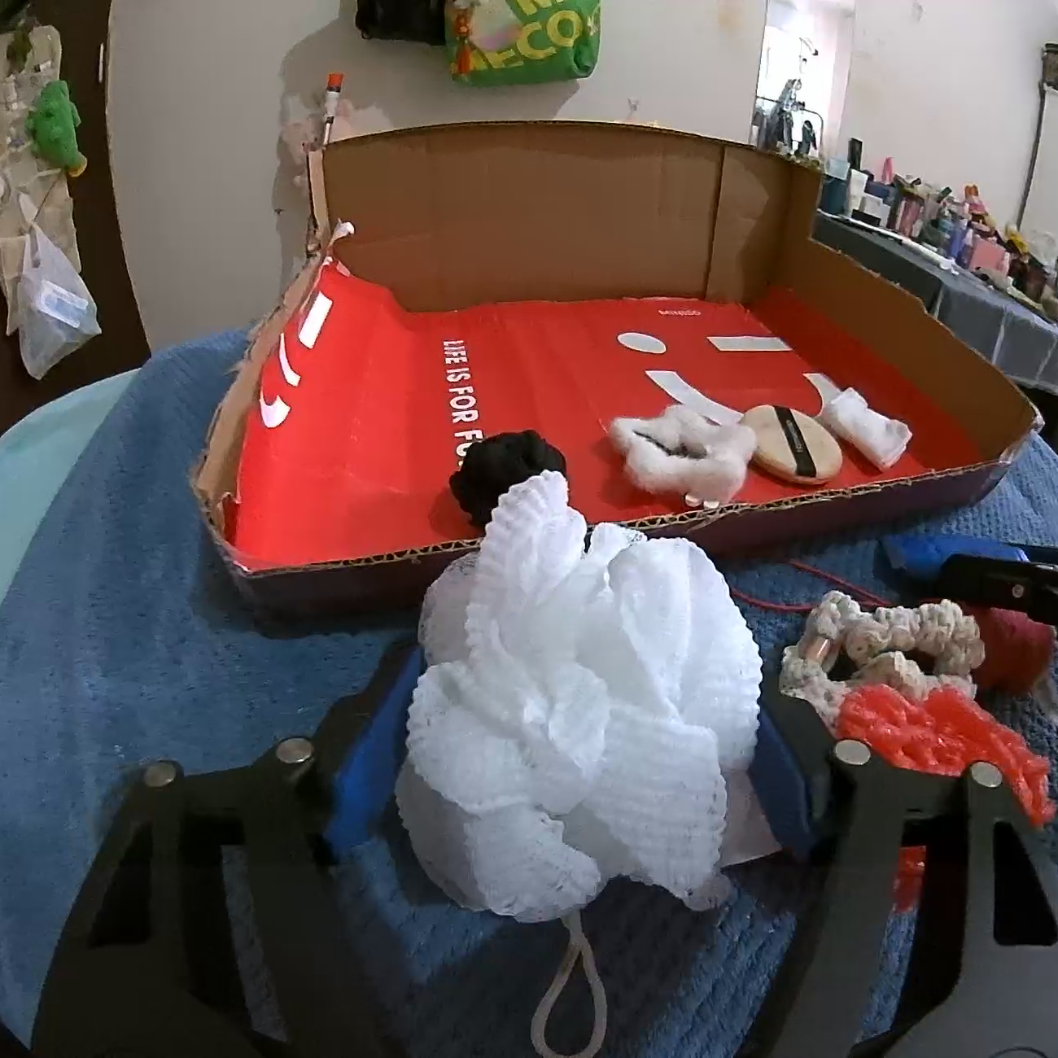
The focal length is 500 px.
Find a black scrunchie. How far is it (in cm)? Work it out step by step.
Pixel: (500, 461)
Endpoints: (456, 500), (545, 441)
Apparent size = √((545 − 456)² + (500 − 441)²) = 107 px
Actual size ≈ 3.7 cm
Distance = focal length × actual size ÷ apparent size = 500 × 3.7 ÷ 107 = 17.3 cm
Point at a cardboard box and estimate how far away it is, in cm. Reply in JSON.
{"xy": [513, 211], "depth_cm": 29.0}
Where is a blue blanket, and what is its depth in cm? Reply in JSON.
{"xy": [147, 615], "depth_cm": 14.0}
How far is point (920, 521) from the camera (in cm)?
20.4
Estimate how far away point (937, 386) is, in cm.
23.4
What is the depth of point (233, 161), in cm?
77.7
